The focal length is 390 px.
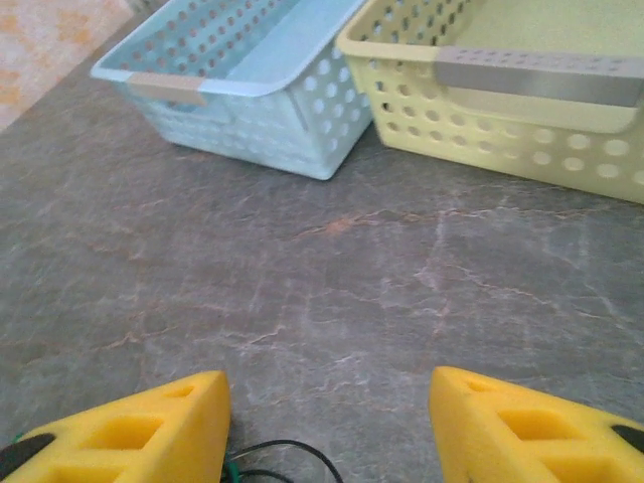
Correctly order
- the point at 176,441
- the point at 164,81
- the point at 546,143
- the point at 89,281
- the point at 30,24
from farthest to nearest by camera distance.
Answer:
the point at 30,24
the point at 89,281
the point at 164,81
the point at 546,143
the point at 176,441

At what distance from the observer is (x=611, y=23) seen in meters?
0.26

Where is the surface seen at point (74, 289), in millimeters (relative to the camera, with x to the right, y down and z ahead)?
(-189, 38, 293)

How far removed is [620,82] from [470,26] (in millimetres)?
208

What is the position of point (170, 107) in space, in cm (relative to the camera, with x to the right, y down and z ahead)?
(-11.8, -9.9, 29.6)

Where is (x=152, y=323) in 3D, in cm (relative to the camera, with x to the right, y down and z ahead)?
(-11.1, 5.4, 25.0)

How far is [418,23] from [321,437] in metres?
0.26

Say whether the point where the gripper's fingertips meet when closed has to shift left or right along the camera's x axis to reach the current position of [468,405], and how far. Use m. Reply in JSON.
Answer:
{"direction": "right", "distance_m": 0.026}

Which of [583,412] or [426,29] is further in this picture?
[426,29]

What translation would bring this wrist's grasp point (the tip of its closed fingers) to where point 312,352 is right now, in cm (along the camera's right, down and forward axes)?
(-0.7, 2.4, 11.0)

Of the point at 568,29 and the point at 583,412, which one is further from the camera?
the point at 568,29

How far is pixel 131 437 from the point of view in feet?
0.24

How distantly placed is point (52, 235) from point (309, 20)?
32.6 cm

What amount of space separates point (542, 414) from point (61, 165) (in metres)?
0.48

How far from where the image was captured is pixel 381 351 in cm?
19.2

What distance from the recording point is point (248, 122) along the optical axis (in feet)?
0.81

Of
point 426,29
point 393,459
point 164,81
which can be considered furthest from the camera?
point 426,29

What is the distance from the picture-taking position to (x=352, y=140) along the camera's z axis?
271 mm

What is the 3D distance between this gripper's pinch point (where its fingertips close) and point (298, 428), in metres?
0.11

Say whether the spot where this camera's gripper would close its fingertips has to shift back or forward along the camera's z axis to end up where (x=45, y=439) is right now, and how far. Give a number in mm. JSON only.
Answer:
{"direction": "back", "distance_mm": 30}

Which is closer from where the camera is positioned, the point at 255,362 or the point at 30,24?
the point at 255,362

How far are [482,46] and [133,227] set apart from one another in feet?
1.00

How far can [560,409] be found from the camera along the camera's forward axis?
70 millimetres

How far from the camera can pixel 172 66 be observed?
1.143ft

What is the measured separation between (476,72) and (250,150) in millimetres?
167

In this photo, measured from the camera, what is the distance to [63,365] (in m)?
0.25

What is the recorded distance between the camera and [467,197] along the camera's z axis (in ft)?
0.74
